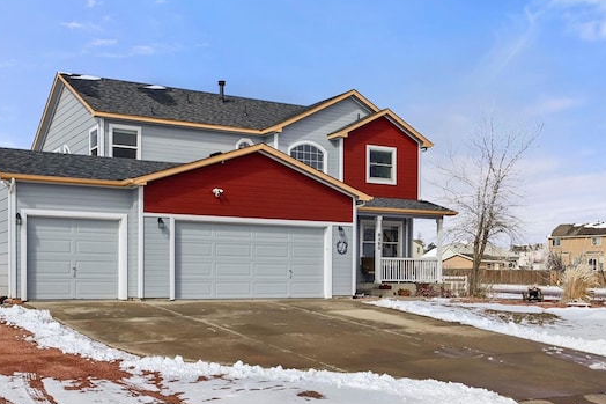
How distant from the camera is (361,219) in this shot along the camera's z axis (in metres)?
24.9

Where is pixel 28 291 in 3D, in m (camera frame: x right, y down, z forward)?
(-6.73, 2.18, 16.24)

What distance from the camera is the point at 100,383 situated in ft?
28.5

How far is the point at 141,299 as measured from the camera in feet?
57.2

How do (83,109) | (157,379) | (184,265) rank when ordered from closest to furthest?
(157,379), (184,265), (83,109)

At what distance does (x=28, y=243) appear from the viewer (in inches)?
645

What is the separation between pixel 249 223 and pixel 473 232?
1518 cm

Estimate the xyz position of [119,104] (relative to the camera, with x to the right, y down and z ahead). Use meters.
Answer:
(-6.21, -3.29, 22.63)

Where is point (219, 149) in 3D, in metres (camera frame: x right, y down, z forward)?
(-3.02, -1.87, 24.11)

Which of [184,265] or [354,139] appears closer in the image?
[184,265]

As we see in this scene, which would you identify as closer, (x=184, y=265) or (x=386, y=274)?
(x=184, y=265)

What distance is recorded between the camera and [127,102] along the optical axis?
23.1m

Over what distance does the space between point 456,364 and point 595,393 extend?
7.24 ft

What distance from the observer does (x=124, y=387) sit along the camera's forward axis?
8592mm

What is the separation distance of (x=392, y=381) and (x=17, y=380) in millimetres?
5126

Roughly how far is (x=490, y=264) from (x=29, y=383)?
234 feet

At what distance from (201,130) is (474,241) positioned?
1412cm

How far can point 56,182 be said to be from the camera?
54.9ft

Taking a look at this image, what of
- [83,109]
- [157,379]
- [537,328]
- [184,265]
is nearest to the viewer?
[157,379]

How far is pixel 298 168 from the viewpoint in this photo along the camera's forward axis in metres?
20.3

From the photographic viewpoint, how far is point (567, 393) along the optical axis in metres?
9.85

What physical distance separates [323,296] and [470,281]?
928cm
